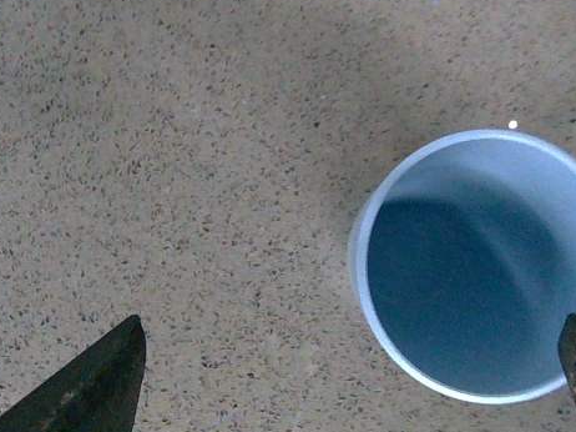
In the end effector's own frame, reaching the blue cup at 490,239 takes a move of 7.5 cm to the right, 4.4 cm down and 10.9 cm forward.
